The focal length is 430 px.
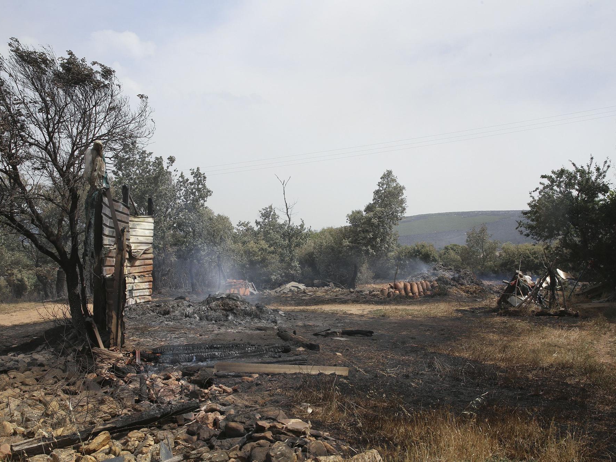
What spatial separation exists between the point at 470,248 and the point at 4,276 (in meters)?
36.4

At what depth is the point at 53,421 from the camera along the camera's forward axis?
4621mm

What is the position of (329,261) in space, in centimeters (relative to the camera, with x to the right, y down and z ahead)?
(175, 250, 3421)

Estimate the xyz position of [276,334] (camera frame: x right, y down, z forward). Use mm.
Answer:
(-843, 2731, 11225)

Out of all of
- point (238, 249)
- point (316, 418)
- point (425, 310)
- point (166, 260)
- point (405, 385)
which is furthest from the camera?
point (238, 249)

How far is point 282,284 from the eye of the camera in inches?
1339

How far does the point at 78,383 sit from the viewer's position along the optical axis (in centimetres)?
577

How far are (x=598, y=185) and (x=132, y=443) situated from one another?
65.1ft

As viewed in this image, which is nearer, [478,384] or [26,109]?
[478,384]

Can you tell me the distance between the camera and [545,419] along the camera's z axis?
473 cm

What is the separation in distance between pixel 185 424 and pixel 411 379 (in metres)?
3.49

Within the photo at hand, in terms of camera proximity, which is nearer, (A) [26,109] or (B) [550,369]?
(B) [550,369]

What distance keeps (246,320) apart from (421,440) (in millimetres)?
10789

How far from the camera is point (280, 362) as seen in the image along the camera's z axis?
7916mm

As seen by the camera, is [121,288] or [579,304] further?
[579,304]

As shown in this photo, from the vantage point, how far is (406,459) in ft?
11.6

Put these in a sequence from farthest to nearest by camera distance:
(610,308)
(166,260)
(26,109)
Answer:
(166,260) > (610,308) > (26,109)

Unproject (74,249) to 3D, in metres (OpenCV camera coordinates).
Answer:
(-5.65, 0.45, 10.21)

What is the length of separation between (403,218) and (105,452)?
27593 millimetres

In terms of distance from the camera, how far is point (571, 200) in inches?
713

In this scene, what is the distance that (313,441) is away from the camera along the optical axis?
4.11 meters

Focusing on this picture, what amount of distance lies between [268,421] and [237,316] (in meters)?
10.3

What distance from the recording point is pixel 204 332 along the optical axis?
11788 millimetres
